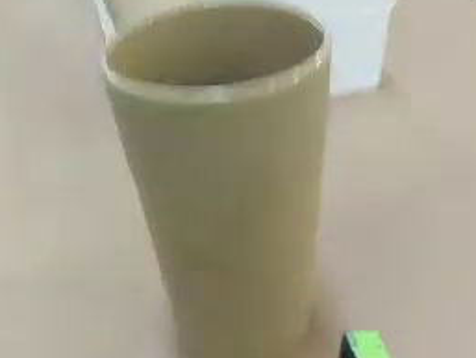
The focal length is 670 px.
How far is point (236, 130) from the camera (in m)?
0.217
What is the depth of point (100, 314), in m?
0.353
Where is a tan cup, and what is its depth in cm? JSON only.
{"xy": [232, 188], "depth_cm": 23.3}
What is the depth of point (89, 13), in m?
0.724
